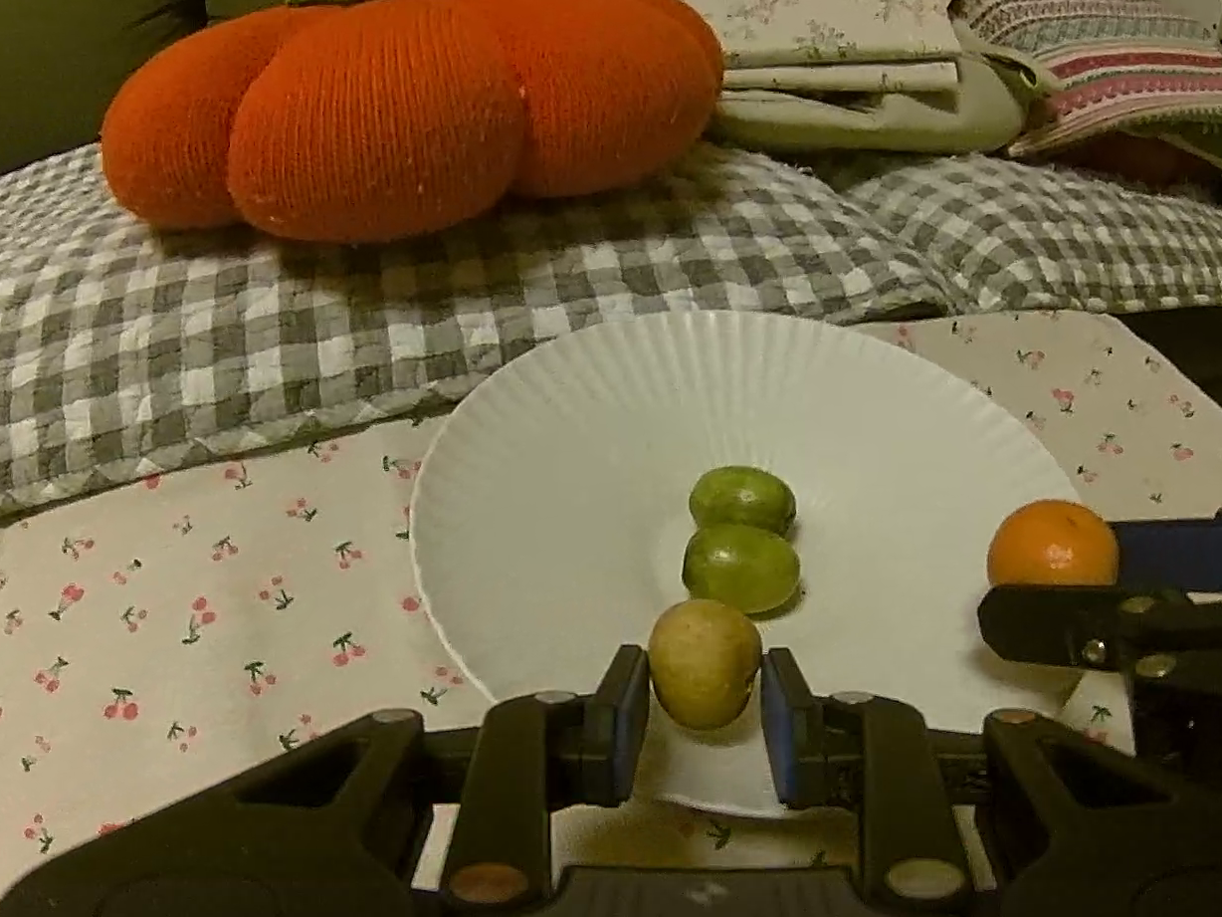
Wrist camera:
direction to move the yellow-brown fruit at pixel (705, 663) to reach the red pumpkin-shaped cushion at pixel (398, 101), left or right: left
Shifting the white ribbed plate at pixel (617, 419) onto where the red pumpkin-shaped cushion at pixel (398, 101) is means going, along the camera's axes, 85 mm to the left, 122 mm up and 27 mm back.
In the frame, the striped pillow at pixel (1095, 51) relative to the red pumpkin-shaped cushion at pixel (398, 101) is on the right.
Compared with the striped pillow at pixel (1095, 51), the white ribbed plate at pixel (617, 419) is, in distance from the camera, closer.
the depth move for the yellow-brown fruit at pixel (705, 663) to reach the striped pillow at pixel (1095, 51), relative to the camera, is farther
